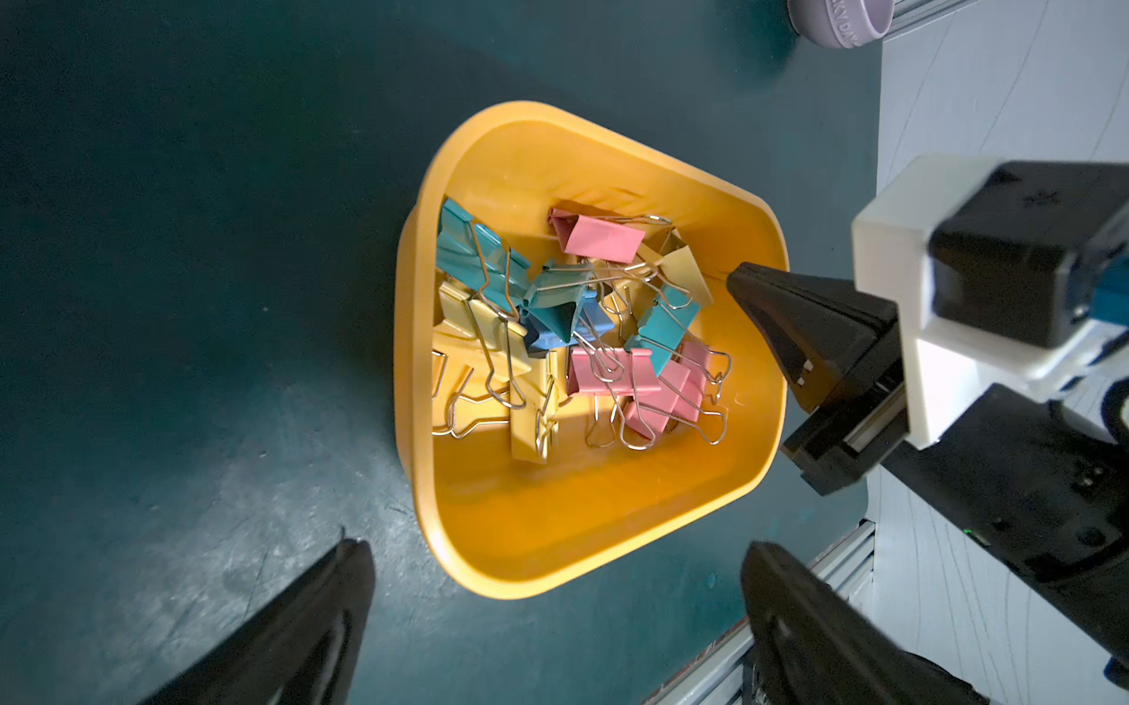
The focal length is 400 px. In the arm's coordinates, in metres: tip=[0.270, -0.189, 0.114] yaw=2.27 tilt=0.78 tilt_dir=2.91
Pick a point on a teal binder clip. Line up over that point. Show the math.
Teal binder clip: pixel (472, 255)
Going straight down, the gripper lands at: (415, 457)
Gap right in the image ≈ 0.020 m
Gap up in the image ≈ 0.083 m
Image right, in the arm's axes = (cos(yaw), sin(yaw)) = (cos(2.27), sin(2.27)) = (-0.644, 0.765)
Image up, in the arm's axes = (-sin(yaw), cos(yaw)) = (-0.765, -0.644)
Move = gap right × image right + gap up × image up = 0.020 × (-0.644, 0.765) + 0.083 × (-0.765, -0.644) = (-0.076, -0.038) m
Goal = tip + move = (0.270, -0.189) + (-0.076, -0.038) = (0.194, -0.227) m
Distance to move = √((-0.076)² + (-0.038)²) = 0.085 m
Already lined up (within 0.02 m)? 0.085 ≥ 0.02, so no
